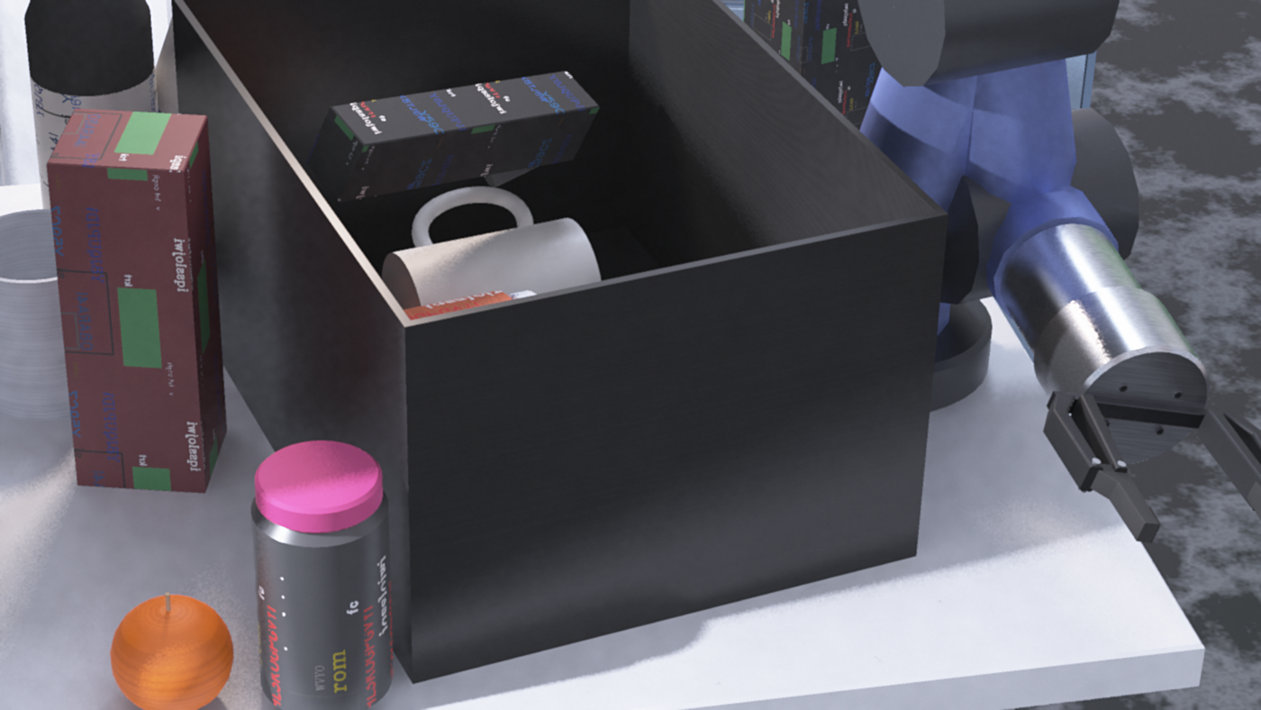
Camera-to-box near [450, 135] range? Use m. Round it. Answer: 1.7 metres
Is it the jar near [322, 578] or the spot at pixel [35, 352] that's farther from the camera? Answer: the spot at pixel [35, 352]
What is the true 3D distance from the spot at pixel [367, 391] to the jar near [322, 578]? Use m. Round it. Answer: 0.1 metres
